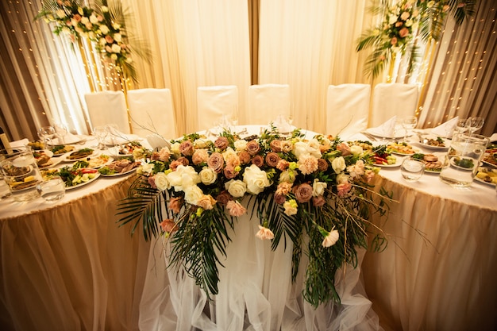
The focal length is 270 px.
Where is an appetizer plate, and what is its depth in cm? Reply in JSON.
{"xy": [120, 173], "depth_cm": 132.6}
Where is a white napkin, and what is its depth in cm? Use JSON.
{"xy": [384, 128], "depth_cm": 167.6}
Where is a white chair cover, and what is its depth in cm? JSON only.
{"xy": [347, 109], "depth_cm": 233.7}
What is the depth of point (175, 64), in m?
3.127
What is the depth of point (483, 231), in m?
1.035
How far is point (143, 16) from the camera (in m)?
2.887
